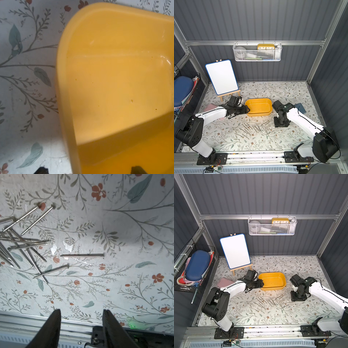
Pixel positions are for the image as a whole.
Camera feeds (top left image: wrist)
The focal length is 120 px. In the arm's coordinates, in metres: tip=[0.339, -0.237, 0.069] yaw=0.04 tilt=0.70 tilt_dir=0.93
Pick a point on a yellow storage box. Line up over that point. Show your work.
Yellow storage box: at (121, 80)
Going straight down, the gripper lands at: (66, 152)
Offset right in the picture ≈ 0.077 m
Offset up in the picture ≈ 0.086 m
Picture right, in the arm's axes = (cos(yaw), sin(yaw)) = (cos(0.04), sin(0.04)) = (0.999, 0.040)
Picture up, in the arm's axes = (-sin(yaw), cos(yaw)) = (-0.040, 0.999)
Move = offset right × picture right + offset up × picture up = 0.077 × (0.999, 0.040) + 0.086 × (-0.040, 0.999) = (0.073, 0.089) m
Goal = tip + move = (0.339, -0.237) + (0.073, 0.089) = (0.412, -0.148) m
Length of the move = √(0.073² + 0.089²) = 0.115 m
Already lined up (within 0.02 m)? 0.115 ≥ 0.02, so no
